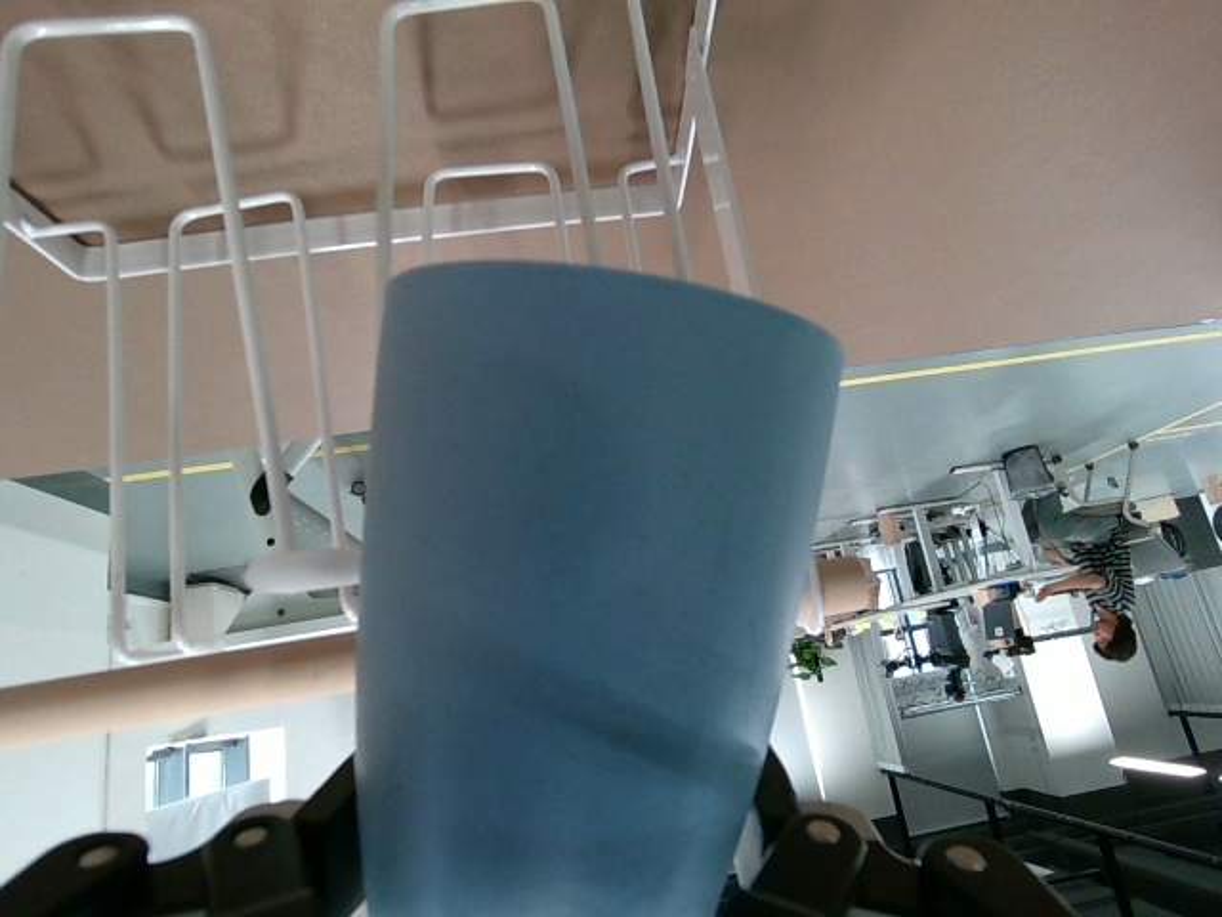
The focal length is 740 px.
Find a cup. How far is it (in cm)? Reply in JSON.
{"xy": [581, 593], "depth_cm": 8.9}
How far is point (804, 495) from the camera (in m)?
0.103
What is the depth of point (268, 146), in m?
0.241
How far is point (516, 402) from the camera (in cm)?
8.7
